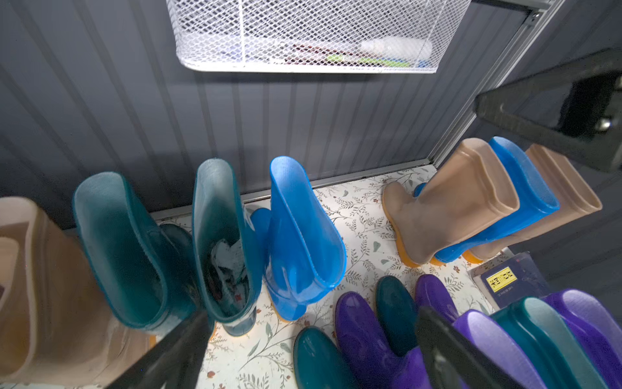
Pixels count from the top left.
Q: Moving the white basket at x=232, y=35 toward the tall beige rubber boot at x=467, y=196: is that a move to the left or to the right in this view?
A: right
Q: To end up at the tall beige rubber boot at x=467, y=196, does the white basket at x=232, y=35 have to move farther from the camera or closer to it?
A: farther
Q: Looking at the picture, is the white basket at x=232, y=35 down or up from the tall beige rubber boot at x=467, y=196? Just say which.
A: up
